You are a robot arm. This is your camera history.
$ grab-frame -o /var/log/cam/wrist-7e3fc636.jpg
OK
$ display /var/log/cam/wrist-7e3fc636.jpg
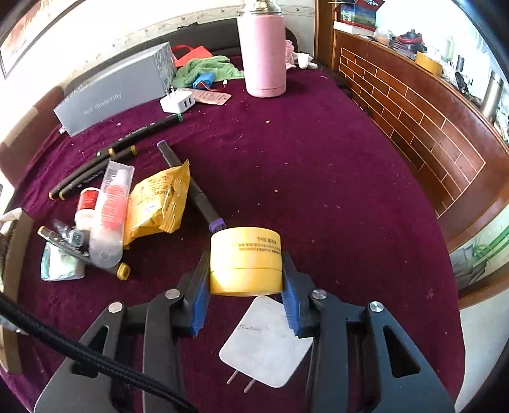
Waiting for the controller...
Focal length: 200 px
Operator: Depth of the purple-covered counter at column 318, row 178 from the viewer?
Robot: 0.177 meters.
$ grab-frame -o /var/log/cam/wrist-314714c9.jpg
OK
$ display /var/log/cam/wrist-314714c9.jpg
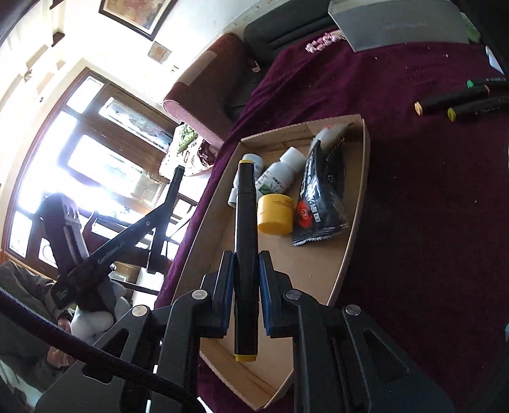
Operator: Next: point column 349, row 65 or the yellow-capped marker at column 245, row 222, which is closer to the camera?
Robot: The yellow-capped marker at column 245, row 222.
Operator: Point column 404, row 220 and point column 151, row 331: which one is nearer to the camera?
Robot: Point column 151, row 331.
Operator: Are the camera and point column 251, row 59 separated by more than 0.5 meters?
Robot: Yes.
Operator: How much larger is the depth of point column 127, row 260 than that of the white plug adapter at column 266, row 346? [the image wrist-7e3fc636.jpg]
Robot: 0.049 meters.
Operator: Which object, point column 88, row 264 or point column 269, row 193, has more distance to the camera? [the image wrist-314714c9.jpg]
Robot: Point column 269, row 193.
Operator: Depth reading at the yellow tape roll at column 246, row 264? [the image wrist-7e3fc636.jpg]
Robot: 0.087 meters.
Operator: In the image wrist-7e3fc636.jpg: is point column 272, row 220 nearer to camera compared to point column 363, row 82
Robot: Yes.
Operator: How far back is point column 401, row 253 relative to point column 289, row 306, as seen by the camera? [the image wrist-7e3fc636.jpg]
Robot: 0.047 meters.
